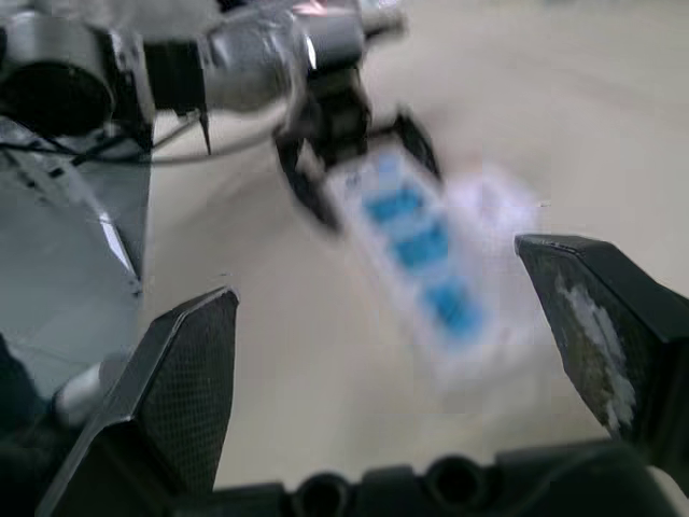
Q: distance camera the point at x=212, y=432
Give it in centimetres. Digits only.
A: 7.8
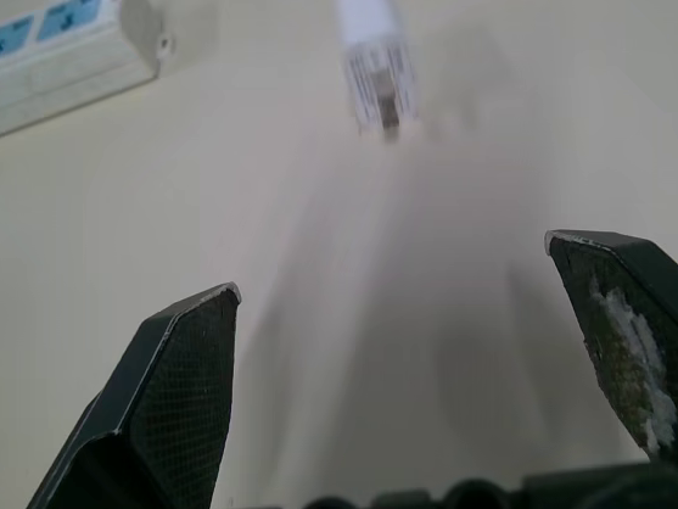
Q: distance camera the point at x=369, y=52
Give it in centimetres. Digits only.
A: 15.3
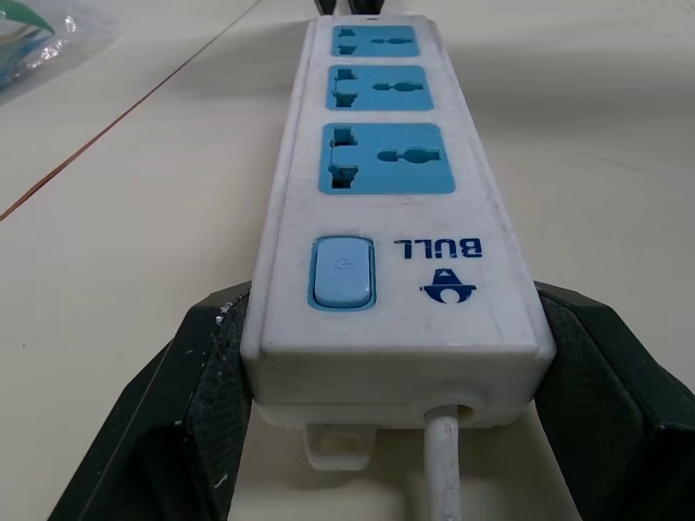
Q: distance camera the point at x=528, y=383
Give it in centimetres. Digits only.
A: 7.9
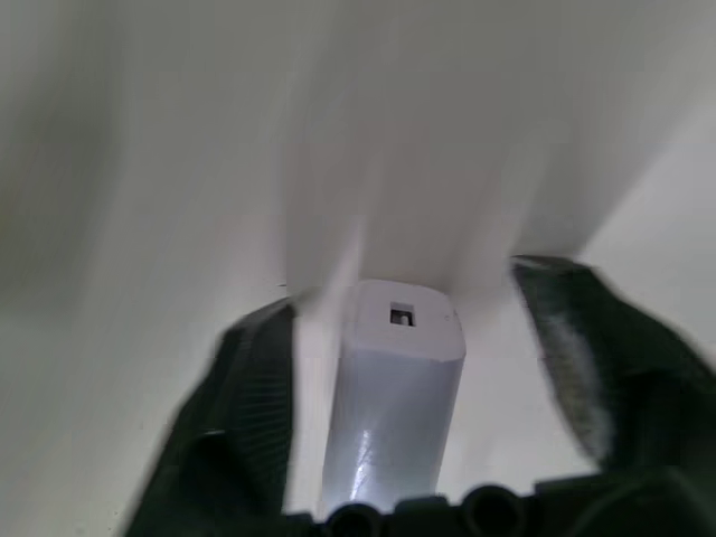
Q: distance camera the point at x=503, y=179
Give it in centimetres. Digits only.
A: 9.4
